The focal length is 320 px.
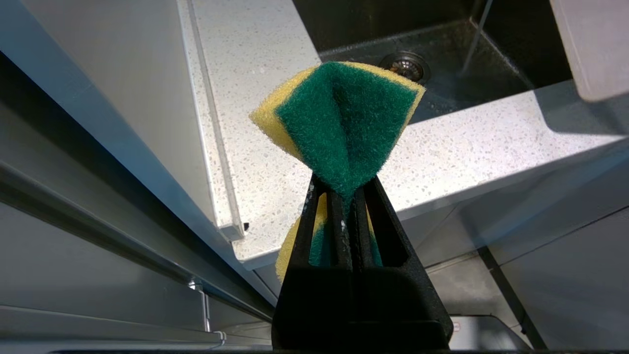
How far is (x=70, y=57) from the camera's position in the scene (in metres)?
0.119

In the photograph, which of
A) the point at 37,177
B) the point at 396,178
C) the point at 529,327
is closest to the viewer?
the point at 37,177

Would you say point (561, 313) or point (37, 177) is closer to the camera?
point (37, 177)

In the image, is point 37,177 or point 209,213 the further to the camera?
point 209,213

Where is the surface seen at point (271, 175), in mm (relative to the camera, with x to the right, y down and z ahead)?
(-51, -7, 360)

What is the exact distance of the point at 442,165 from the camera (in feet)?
1.186

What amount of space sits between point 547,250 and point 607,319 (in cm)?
17.8

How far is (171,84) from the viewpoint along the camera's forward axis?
0.272 metres

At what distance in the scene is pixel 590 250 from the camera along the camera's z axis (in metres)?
0.696

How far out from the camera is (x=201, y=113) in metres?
0.348

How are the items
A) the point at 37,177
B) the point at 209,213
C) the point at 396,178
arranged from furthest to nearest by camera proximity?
the point at 396,178
the point at 209,213
the point at 37,177

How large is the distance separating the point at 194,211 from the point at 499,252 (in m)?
1.034

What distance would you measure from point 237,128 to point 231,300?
240mm

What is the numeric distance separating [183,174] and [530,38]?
2.610 feet

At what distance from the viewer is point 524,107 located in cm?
39.8

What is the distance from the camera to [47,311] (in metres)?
0.141

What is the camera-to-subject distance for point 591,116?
1.277 feet

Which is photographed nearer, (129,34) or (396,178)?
(129,34)

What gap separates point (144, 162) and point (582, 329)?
1.031 metres

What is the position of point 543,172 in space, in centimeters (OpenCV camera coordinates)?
(27.7, -1.2, 38.7)

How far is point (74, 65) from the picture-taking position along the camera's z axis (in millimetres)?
122

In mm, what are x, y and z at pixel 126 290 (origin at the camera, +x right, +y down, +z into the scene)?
(-125, 71, 208)

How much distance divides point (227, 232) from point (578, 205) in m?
0.762
